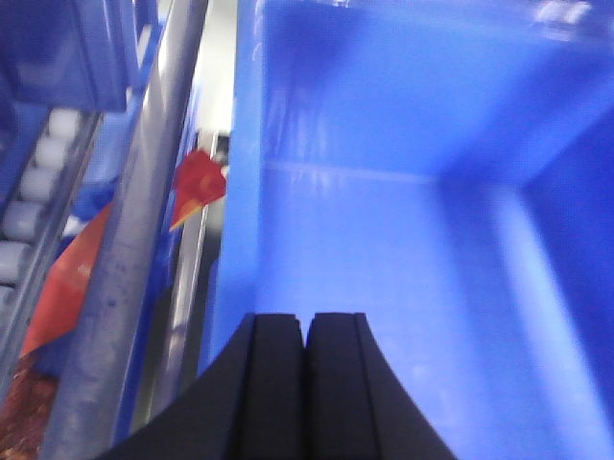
> Depth estimate for the point at (x=585, y=349), please. (Unit: centimetres)
39.5 centimetres.
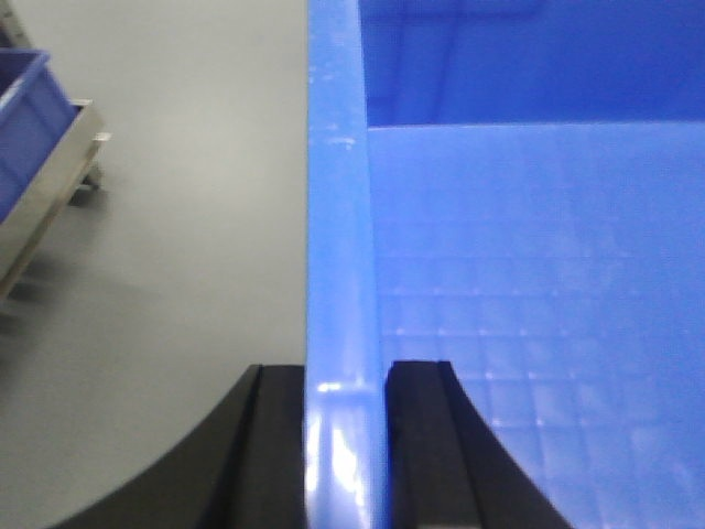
> Depth estimate for the point at (x=415, y=231), please. (Unit: centimetres)
30.9 centimetres.
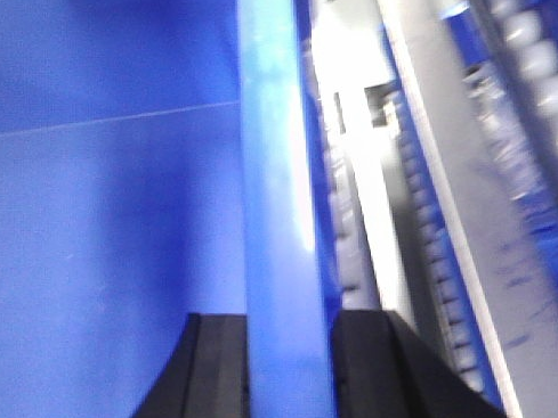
> Depth estimate for the point at (x=191, y=154), please. (Unit: centimetres)
30.4 centimetres.
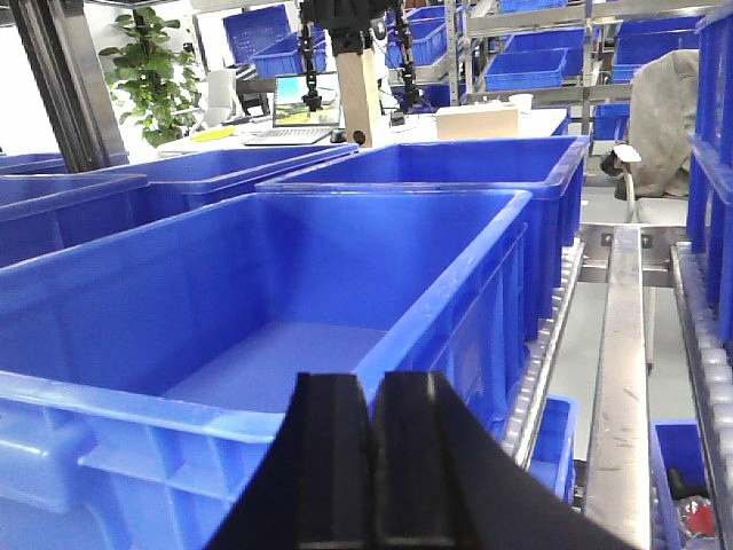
> Depth estimate for the point at (x=306, y=181), please. (Unit: centimetres)
76.8 centimetres.
